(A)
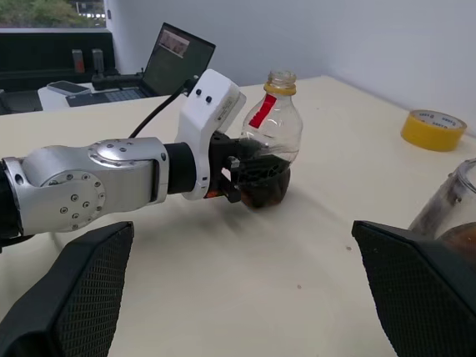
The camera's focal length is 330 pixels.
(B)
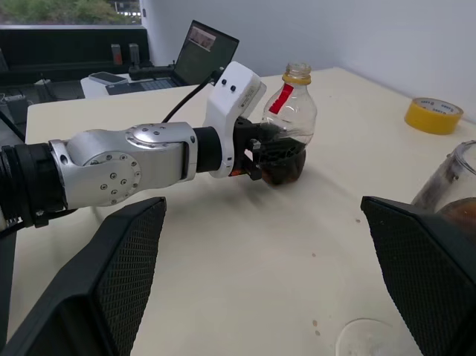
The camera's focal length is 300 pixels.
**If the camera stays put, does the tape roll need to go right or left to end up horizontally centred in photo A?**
Left

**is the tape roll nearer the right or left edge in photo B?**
Right

